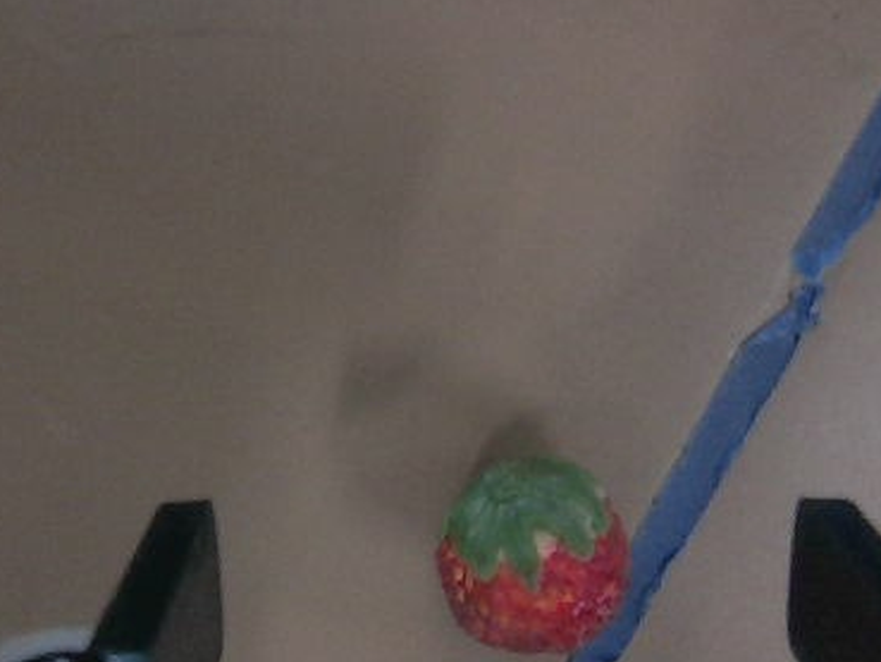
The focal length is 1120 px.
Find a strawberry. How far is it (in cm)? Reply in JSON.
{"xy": [533, 555], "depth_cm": 17.6}
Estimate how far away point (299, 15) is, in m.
0.169
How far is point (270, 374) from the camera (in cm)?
19.0
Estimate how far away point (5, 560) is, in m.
0.199
